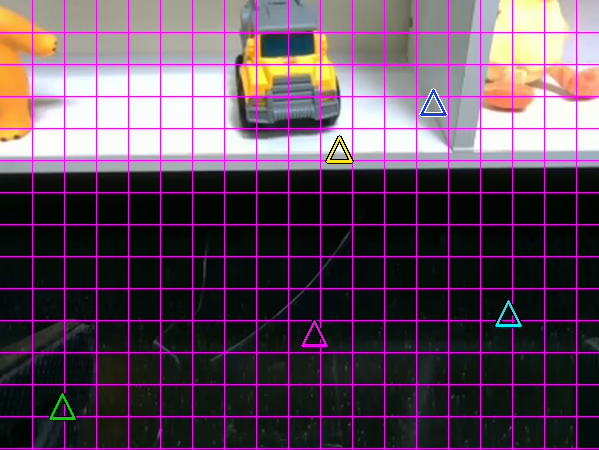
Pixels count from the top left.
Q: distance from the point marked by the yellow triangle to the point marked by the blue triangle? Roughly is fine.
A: approx. 8 cm
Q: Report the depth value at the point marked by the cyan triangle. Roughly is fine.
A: approx. 31 cm
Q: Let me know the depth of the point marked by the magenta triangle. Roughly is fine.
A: approx. 30 cm
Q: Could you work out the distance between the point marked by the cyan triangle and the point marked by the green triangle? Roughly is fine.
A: approx. 28 cm
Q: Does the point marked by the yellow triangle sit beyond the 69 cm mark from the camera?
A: no
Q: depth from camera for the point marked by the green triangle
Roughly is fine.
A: approx. 9 cm
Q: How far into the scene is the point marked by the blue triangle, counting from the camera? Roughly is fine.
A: approx. 33 cm
